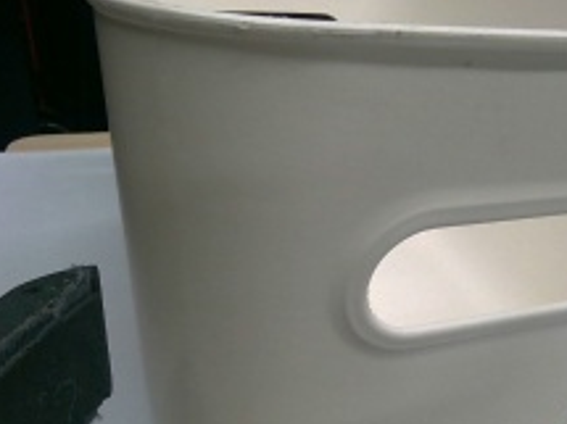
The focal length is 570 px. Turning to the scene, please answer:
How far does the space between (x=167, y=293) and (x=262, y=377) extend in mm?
28

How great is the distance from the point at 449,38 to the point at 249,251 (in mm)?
52

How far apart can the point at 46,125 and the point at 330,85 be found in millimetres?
1246

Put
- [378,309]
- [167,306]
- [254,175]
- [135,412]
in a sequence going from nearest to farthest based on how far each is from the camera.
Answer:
[254,175] < [167,306] < [135,412] < [378,309]

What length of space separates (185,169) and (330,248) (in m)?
0.031

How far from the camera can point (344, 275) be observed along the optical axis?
0.113 m

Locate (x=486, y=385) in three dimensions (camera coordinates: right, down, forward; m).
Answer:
(0.053, 0.046, 0.144)

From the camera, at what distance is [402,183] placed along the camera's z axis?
107 mm

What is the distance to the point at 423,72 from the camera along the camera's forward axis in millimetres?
97

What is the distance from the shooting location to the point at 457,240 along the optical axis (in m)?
0.313

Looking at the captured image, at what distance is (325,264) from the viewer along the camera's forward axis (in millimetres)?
111

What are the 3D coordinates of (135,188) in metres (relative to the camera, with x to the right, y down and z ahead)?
(-0.029, -0.005, 0.117)

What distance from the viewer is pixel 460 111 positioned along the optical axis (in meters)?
0.102

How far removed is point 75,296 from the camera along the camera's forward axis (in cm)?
8.0

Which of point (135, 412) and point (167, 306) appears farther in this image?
point (135, 412)

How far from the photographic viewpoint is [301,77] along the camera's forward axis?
0.094 metres

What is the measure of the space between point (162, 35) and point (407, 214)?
0.054 m

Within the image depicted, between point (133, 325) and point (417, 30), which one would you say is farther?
point (133, 325)

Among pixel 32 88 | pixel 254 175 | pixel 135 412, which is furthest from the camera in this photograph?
pixel 32 88

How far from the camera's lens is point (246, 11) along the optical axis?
330mm

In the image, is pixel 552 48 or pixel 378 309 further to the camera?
pixel 378 309

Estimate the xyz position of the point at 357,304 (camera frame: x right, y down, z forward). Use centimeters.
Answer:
(1.5, 1.9, 11.8)
